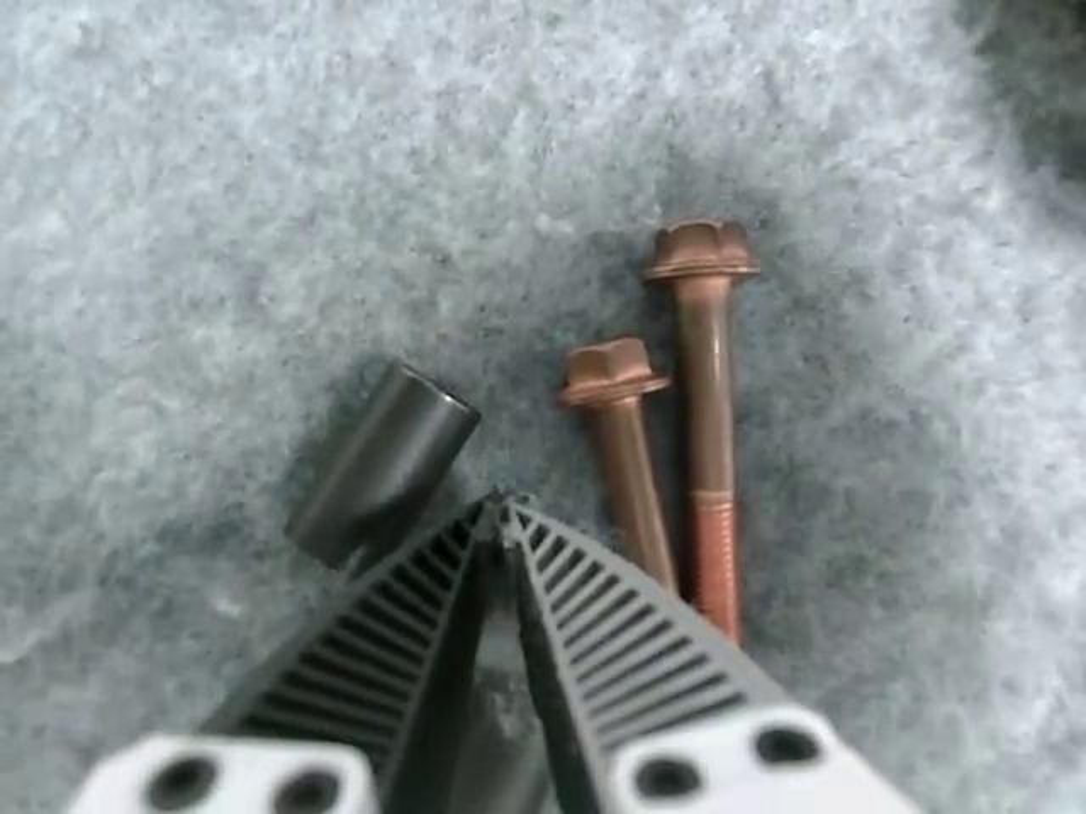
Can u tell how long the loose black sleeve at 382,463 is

0.03 metres.

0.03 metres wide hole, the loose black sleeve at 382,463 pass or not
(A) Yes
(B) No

A

